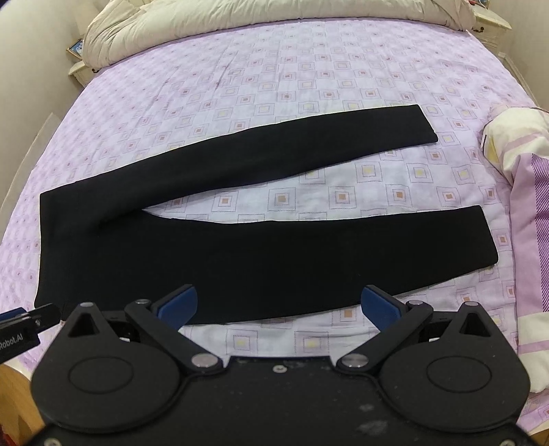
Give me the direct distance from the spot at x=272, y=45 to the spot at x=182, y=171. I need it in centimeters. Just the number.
40.7
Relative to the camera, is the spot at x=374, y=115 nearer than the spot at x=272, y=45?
Yes.
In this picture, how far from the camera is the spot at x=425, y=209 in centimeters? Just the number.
24.2
